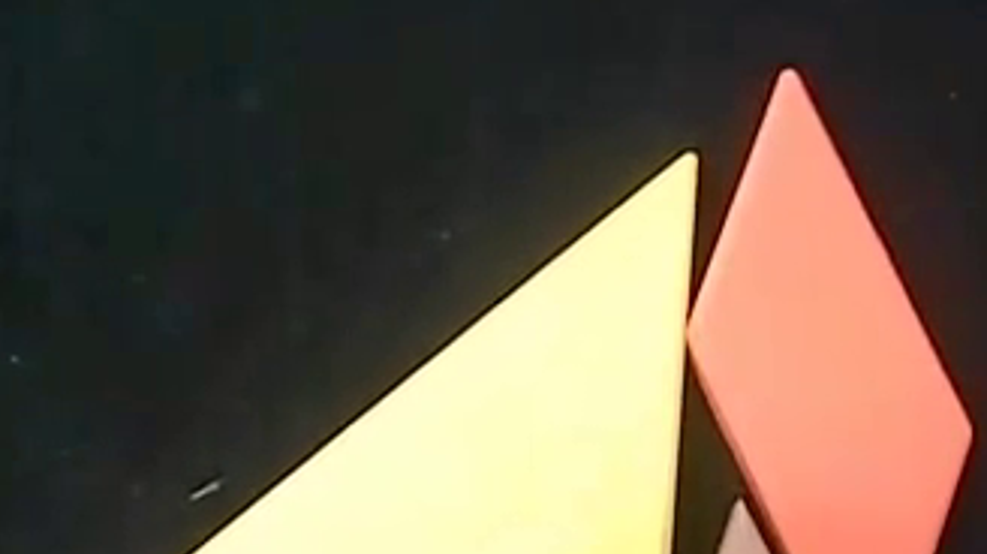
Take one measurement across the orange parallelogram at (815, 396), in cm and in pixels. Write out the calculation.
Actual size ~ 2.7 cm
Opposite edges: (727, 440), (930, 340)
Size in pixels = sqrt((930 - 727)**2 + (440 - 340)**2) = 226 px
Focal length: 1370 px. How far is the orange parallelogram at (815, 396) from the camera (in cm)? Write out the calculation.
Depth = focal length * actual size / size in pixels = 1370 * 2.7 / 226 = 16.4 cm
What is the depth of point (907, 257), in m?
0.163
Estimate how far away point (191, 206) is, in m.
0.161
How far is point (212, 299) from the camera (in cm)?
15.9
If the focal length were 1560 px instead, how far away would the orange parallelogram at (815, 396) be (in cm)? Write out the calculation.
Depth = focal length * actual size / size in pixels = 1560 * 2.7 / 226 = 18.6 cm
